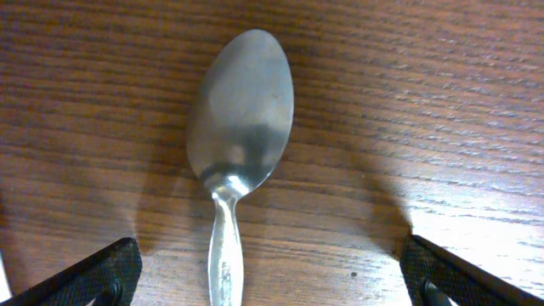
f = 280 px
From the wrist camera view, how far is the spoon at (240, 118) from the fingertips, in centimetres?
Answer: 5.0 cm
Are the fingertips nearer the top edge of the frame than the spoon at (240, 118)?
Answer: no
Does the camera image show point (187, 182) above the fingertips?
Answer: yes
